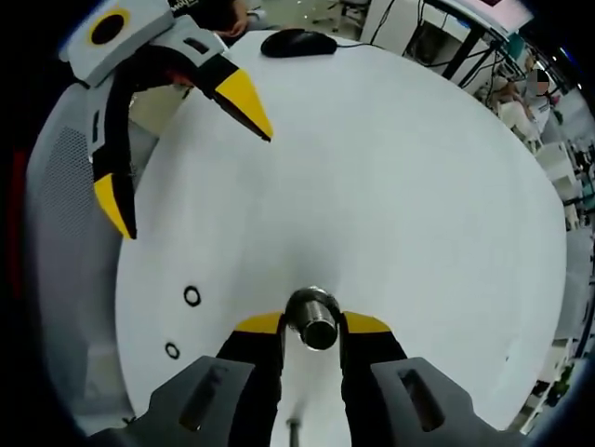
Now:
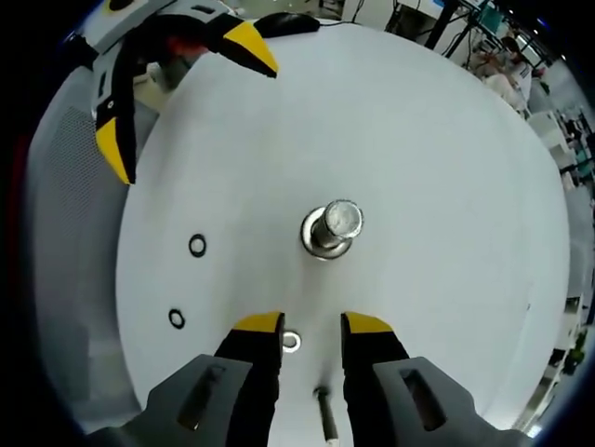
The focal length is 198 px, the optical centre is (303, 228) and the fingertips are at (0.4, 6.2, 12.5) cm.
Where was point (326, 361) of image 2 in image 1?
[300, 396]
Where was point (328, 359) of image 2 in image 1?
[302, 394]
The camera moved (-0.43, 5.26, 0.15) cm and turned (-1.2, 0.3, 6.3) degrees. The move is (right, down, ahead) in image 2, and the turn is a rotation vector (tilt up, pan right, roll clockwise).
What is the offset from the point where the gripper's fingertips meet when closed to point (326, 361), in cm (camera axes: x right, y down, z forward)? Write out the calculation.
Match in image 1: (300, 396)
Lens distortion: too large to triangulate
Depth ≈ 13.3 cm
Right of the camera ≈ 1.9 cm
Down from the camera ≈ 10.8 cm
Offset = (right, down, depth) - fingertips = (1.9, 10.8, 13.3) - (0.4, 6.2, 12.5) = (1.5, 4.6, 0.8) cm
Between the fingers? no
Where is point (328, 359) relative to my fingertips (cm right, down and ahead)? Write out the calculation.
Match in image 1: (302, 394)
Lens distortion: too large to triangulate
Depth ≈ 13.3 cm
Right of the camera ≈ 2.0 cm
Down from the camera ≈ 10.6 cm
Offset = (right, down, depth) - fingertips = (2.0, 10.6, 13.3) - (0.4, 6.2, 12.5) = (1.6, 4.4, 0.8) cm
Between the fingers? no
